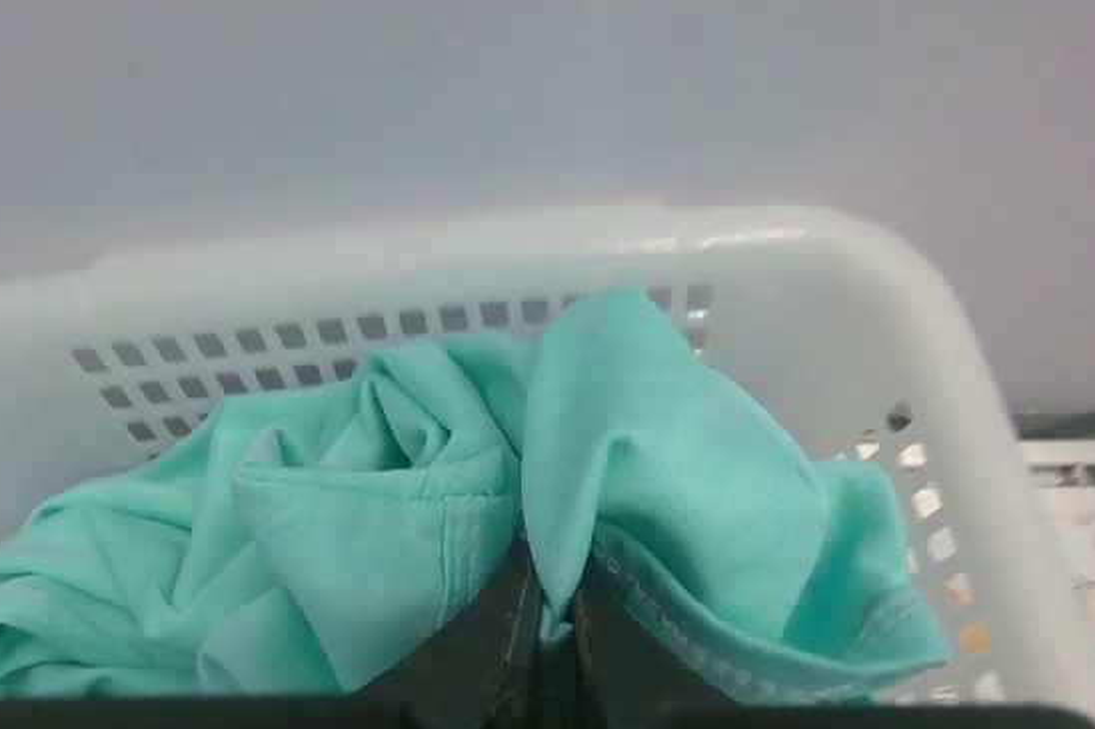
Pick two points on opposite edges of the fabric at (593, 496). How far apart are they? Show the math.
Actual size ≈ 20.4 cm
Edges: (48, 502), (892, 494)
Size in pixels = sqrt((892 - 48)^2 + (502 - 494)^2) = 844 px
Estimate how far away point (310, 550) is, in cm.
16.7
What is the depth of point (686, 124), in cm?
17.7
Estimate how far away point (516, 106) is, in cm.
17.3
